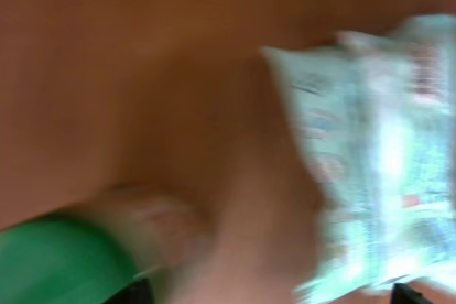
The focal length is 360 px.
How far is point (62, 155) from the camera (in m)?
0.205
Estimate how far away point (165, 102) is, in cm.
19.5
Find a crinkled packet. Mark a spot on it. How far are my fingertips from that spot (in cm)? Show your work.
Where the fingertips would meet: pixel (269, 299), depth ≈ 9.5 cm
Crinkled packet: pixel (409, 63), depth ≈ 15.3 cm
Ahead = object depth - fingertip depth = 15.3 - 9.5 = 5.8 cm
Right of the fingertips ≈ 6.0 cm
Down from the fingertips ≈ -8.0 cm
Total distance = √(ahead² + right² + down²) = √(5.8² + 6.0² + (-8.0)²) = 11.6 cm
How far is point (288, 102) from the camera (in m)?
0.188
